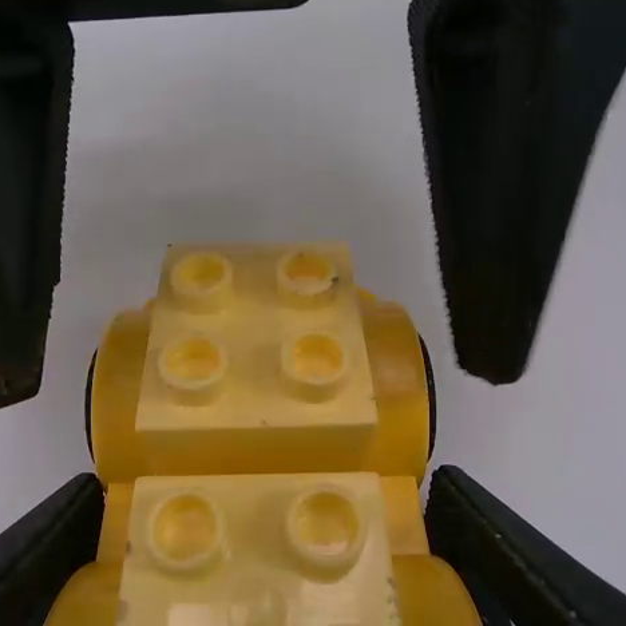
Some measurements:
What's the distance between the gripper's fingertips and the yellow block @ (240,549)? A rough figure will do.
3 cm.
